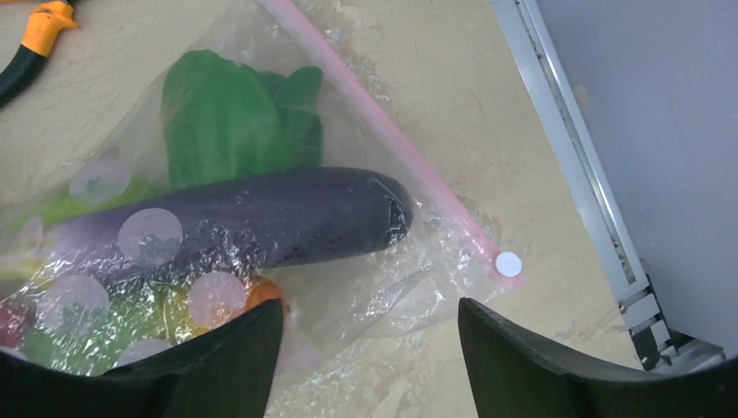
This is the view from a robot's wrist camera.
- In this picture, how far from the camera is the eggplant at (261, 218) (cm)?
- Approx. 17.4 centimeters
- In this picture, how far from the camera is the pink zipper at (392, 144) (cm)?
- Approx. 29.0 centimeters
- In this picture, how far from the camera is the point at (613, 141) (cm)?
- Approx. 33.5 centimeters
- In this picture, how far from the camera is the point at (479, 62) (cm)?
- Approx. 29.6 centimeters
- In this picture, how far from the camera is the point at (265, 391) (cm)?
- Approx. 12.5 centimeters
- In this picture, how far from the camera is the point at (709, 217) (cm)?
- Approx. 28.7 centimeters
